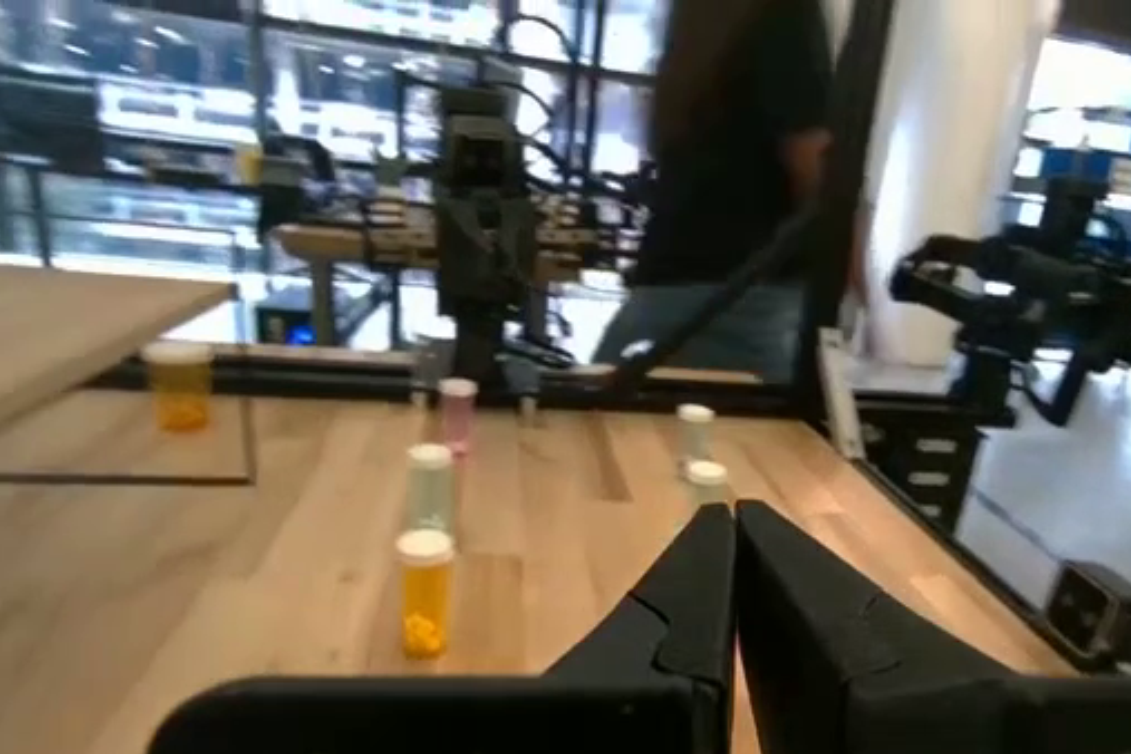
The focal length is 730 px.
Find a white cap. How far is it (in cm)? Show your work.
Position in the image: (424, 545)
Endpoints: (398, 551), (454, 544)
Size in the image = √((454 - 398)² + (551 - 544)²) = 56 px
Actual size ≈ 2.6 cm
Depth = focal length · actual size / size in the image = 730 · 2.6 / 56 = 33.9 cm
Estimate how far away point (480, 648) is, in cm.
38.2
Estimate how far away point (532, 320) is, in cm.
74.7
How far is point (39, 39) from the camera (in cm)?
356.3
